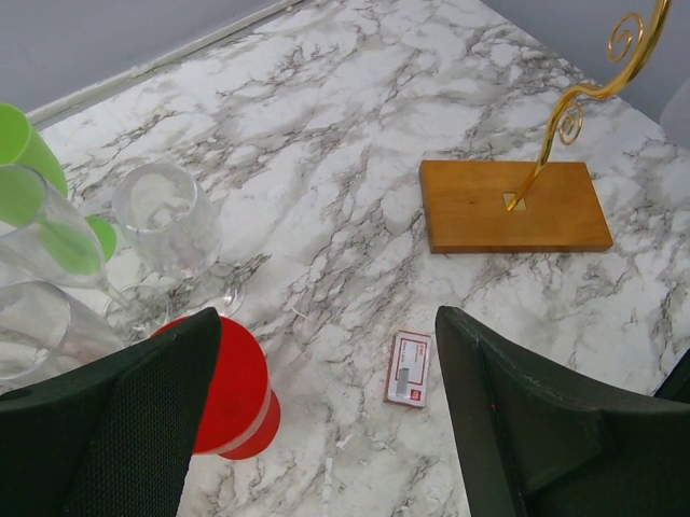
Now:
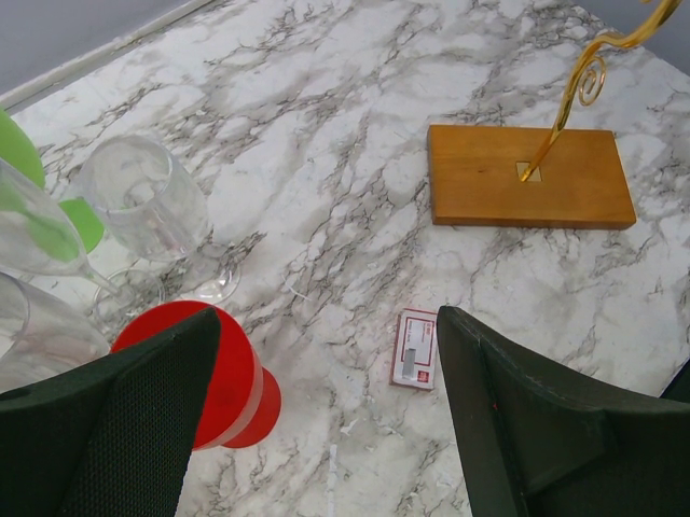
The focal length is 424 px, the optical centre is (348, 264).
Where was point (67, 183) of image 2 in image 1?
[81, 201]
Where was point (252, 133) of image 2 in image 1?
[260, 160]
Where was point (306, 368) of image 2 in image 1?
[305, 384]
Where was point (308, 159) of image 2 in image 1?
[312, 188]
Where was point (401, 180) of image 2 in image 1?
[398, 210]
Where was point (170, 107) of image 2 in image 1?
[183, 133]
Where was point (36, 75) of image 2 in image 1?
[56, 99]
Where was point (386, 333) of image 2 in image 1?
[381, 353]
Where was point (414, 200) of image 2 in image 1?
[410, 229]
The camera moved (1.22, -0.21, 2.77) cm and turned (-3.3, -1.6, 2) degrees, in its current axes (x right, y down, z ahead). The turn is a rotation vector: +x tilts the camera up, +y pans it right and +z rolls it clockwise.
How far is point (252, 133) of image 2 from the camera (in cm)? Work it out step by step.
Same point in image 1: (260, 160)
Lens distortion: small
With the camera's turn undone = (260, 160) rotated by (3.3, 1.6, -2) degrees = (267, 137)
Parallax in x = 267 - 252 = 15 px
Pixels from centre = 267 - 348 = -81 px
Depth = (focal length × move right - pixels from centre × move ahead) / parallax = (424 × 1.22 - (-81) × 2.77) / 15 = (517.28 - (-224.37)) / 15 = 741.65 / 15 = 49.4 cm
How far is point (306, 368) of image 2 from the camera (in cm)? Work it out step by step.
Same point in image 1: (305, 384)
Lens distortion: small
With the camera's turn undone = (305, 384) rotated by (3.3, 1.6, -2) degrees = (321, 359)
Parallax in x = 321 - 306 = 15 px
Pixels from centre = 321 - 348 = -27 px
Depth = (focal length × move right - pixels from centre × move ahead) / parallax = (424 × 1.22 - (-27) × 2.77) / 15 = (517.28 - (-74.79)) / 15 = 592.07 / 15 = 39.5 cm
